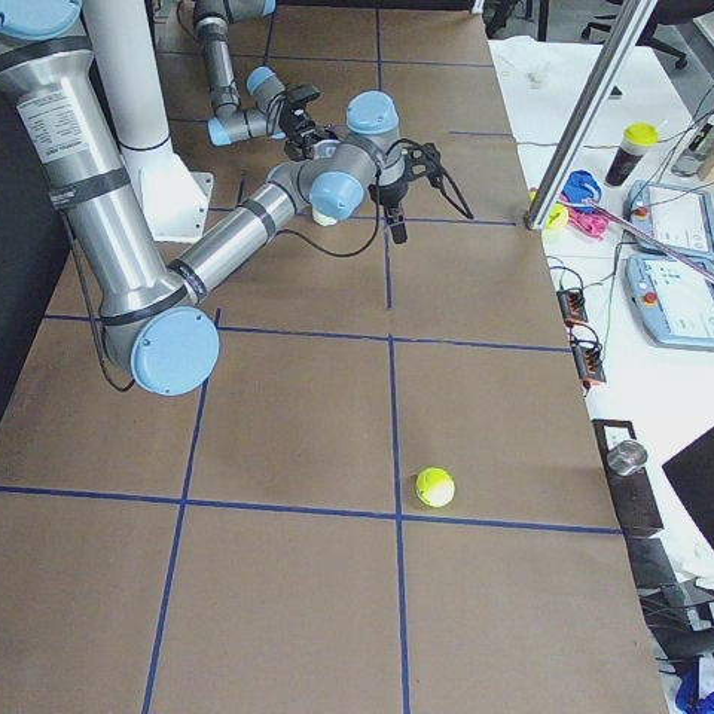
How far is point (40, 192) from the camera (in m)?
1.398
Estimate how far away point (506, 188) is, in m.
1.539
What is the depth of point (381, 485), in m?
1.039
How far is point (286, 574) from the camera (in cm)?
94.9
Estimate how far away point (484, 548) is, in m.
0.975
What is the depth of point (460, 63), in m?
1.924
